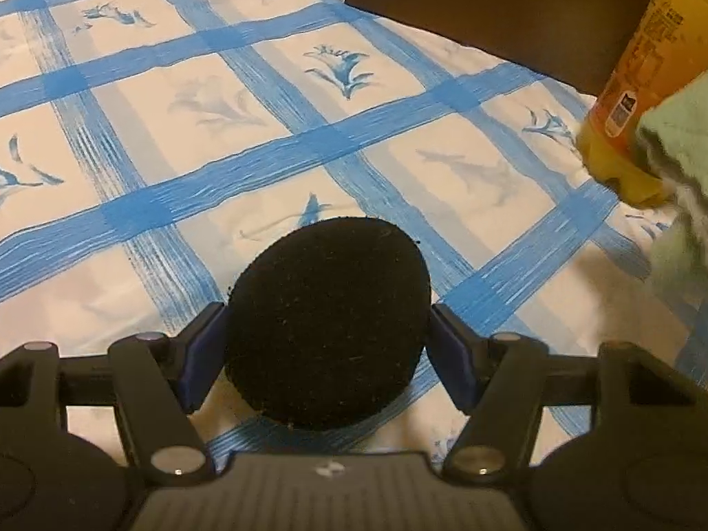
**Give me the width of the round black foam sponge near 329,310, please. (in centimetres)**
about 5.6cm

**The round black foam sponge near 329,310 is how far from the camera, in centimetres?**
about 13.8cm

